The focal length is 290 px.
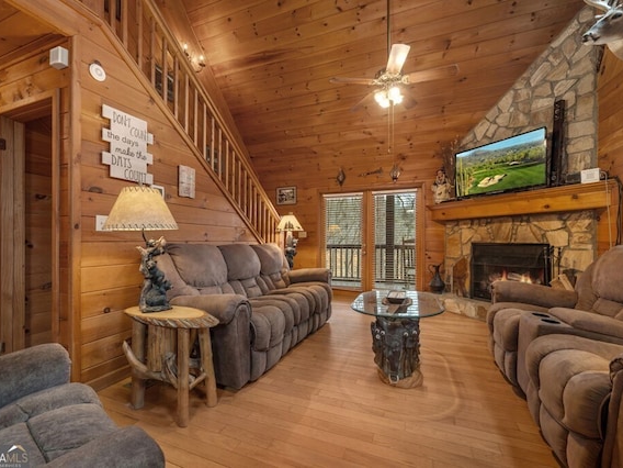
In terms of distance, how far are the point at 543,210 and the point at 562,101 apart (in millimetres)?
1247

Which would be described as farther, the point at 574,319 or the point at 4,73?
the point at 4,73

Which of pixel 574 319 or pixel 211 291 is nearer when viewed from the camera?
pixel 574 319

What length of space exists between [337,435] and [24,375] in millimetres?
1439

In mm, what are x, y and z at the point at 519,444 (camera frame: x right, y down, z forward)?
(1096, 1107, 1542)

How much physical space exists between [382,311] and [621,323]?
128 centimetres

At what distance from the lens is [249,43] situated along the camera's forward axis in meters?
3.88

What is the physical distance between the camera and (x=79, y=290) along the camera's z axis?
6.53 ft

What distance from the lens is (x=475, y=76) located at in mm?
3681

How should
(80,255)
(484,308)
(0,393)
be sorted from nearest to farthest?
(0,393), (80,255), (484,308)

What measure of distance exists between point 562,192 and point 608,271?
1382 mm

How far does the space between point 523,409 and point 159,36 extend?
16.0 feet

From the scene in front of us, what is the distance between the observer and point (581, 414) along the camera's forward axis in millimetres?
1117

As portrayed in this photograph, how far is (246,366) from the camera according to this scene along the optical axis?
207 centimetres

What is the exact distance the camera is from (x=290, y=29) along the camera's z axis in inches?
142

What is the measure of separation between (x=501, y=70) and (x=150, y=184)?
4.19 meters

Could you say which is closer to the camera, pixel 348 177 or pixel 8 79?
pixel 8 79

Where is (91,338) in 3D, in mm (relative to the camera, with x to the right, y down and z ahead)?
(-1552, 739, 2055)

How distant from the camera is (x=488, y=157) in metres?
3.85

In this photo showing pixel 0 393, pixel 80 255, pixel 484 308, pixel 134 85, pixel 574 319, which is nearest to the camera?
pixel 0 393

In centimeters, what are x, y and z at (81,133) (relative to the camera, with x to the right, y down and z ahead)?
(-160, -70, 202)

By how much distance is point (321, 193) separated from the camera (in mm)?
5376

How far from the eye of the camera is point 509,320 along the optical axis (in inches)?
78.2
